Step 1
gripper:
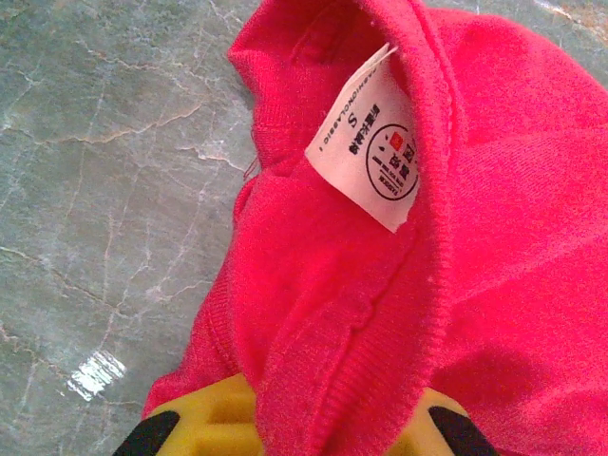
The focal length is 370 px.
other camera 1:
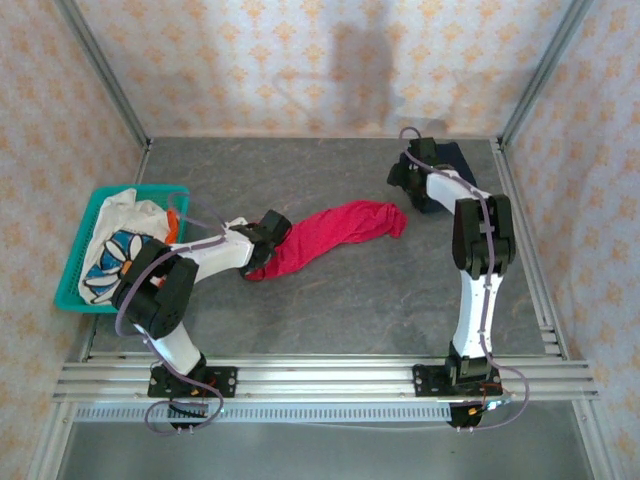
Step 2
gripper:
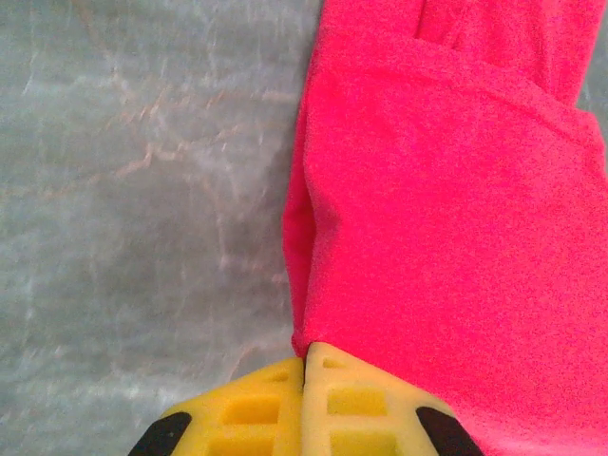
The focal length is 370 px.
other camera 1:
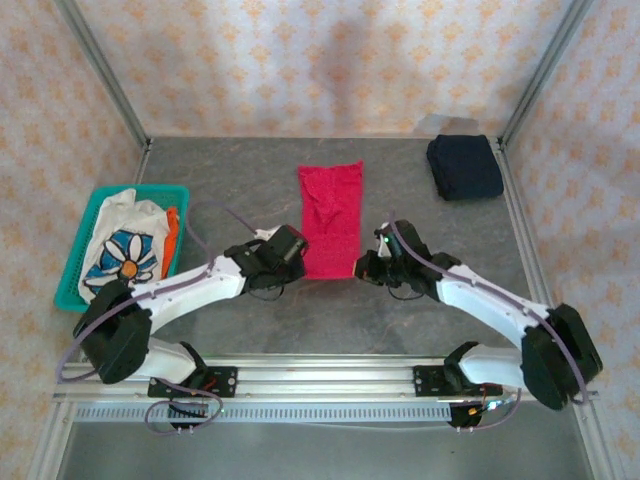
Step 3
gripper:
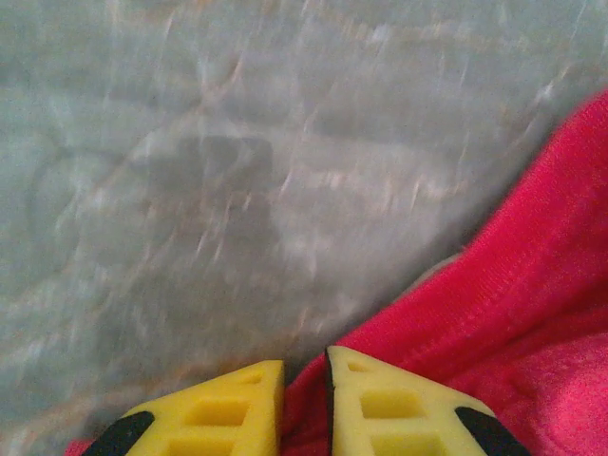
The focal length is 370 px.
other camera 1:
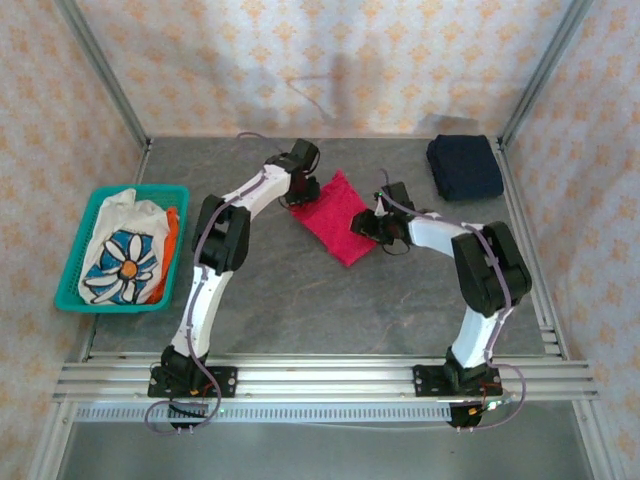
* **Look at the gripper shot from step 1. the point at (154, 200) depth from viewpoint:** 4 inches
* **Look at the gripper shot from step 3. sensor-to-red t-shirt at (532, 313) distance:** 4 inches
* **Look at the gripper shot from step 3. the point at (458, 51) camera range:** 4 inches
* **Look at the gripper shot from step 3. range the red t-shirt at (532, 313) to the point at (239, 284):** 3 inches
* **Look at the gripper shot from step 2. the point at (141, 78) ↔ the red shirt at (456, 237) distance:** 6 inches
